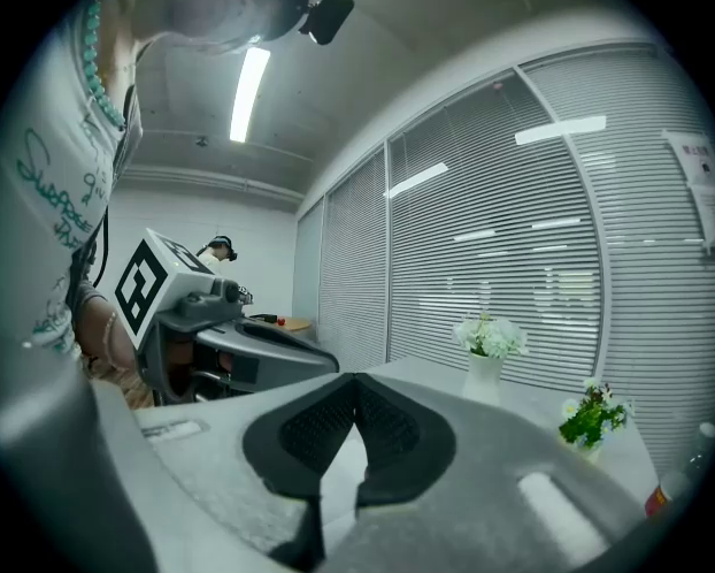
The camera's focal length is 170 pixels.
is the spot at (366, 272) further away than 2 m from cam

nope

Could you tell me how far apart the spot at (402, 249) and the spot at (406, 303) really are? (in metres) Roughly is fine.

0.3 m

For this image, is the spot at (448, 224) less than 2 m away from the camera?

yep

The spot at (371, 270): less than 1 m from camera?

nope

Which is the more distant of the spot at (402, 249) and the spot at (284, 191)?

the spot at (284, 191)

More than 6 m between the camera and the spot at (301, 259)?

nope

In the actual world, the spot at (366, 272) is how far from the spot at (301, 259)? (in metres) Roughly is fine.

1.6 m

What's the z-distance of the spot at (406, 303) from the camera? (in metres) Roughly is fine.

1.0 m

